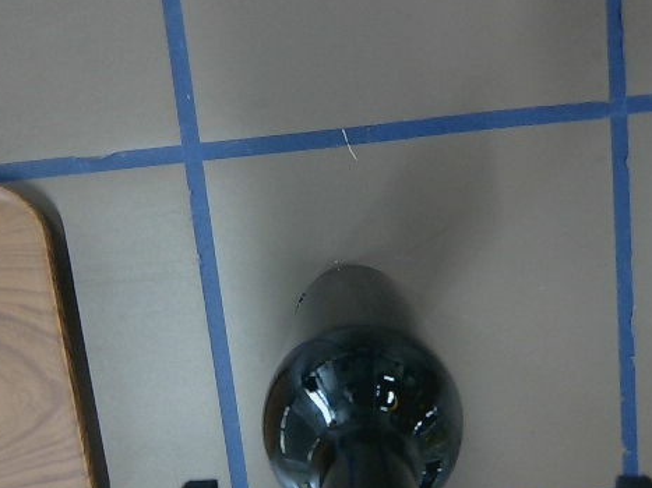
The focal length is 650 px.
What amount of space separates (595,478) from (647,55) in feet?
0.837

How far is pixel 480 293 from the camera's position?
1.227 ft

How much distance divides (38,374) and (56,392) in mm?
15

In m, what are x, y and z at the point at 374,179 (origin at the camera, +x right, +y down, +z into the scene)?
(0.028, -0.037, 0.366)

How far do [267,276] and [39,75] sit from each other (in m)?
0.164

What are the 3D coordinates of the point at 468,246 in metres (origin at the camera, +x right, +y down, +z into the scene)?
(0.083, 0.001, 0.370)

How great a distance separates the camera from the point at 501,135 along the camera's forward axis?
36.1 cm

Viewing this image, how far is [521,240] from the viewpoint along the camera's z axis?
369 millimetres

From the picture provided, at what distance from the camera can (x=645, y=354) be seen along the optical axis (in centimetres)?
37.7

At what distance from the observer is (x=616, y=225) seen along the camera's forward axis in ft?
1.204

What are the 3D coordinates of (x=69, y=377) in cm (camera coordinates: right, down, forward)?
(-14.7, 7.7, 37.9)

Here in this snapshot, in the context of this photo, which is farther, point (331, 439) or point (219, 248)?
point (219, 248)

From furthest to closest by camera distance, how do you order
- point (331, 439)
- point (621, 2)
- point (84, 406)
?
point (84, 406)
point (621, 2)
point (331, 439)

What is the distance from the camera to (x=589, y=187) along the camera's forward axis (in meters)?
0.364

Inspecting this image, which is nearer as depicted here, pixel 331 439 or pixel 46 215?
pixel 331 439

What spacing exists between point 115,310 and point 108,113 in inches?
4.36

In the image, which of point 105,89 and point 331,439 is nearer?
point 331,439

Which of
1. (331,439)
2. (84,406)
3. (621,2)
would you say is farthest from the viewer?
(84,406)

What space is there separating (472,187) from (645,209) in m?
0.103

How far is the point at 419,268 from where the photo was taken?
37.3 cm

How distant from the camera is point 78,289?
0.377 m

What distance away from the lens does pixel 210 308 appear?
37.8 centimetres

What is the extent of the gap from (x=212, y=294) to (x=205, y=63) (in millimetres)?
129
